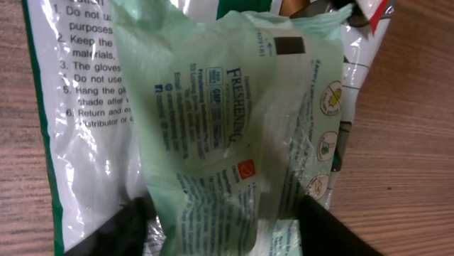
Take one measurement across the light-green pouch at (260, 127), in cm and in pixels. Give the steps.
Physical size ≈ 6.9 cm
Edges: (136, 127), (337, 127)
Size in pixels = 337 - 136 = 201 px
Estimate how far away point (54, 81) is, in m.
0.064
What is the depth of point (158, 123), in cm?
6.4
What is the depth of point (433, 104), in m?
0.150
